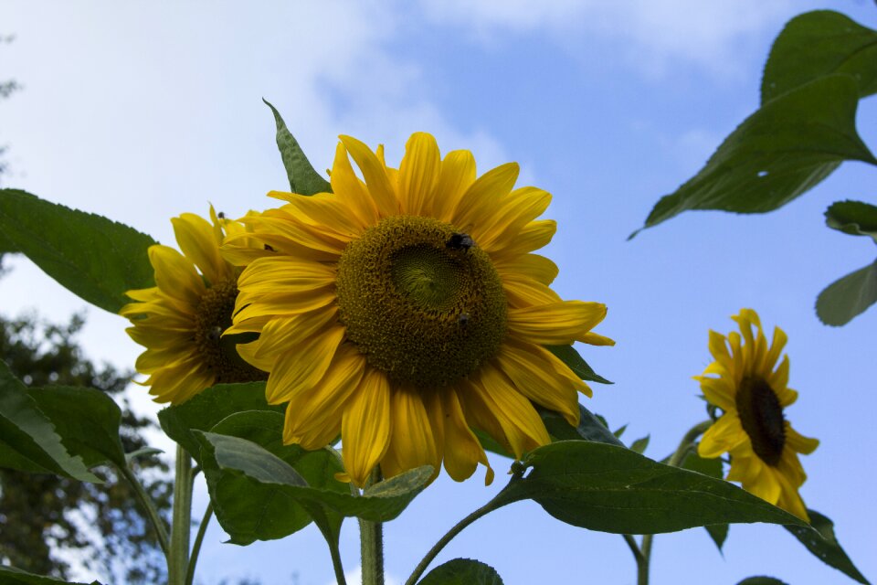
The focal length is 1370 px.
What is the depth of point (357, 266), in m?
0.78
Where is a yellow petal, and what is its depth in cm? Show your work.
Position in the image: (366, 426)
Endpoints: (356, 484), (375, 369)
Size in pixels = √((375 - 356)² + (484 - 369)²) = 117 px
True size ≈ 6.2 cm
Depth = focal length × true size / size in pixels = 1370 × 6.2 / 117 = 72.6 cm
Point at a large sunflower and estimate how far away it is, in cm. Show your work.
Position in the image: (410, 311)
Endpoints: (232, 239), (588, 393)
Size in pixels = √((588 - 232)² + (393 - 239)²) = 388 px
True size ≈ 21.9 cm
Depth = focal length × true size / size in pixels = 1370 × 21.9 / 388 = 77.3 cm
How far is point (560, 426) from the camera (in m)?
0.77
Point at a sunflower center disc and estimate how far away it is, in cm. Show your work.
Position in the image: (421, 302)
Endpoints: (355, 239), (481, 362)
Size in pixels = √((481 - 355)² + (362 - 239)²) = 176 px
True size ≈ 10.0 cm
Depth = focal length × true size / size in pixels = 1370 × 10.0 / 176 = 77.8 cm
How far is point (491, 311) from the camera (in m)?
0.78
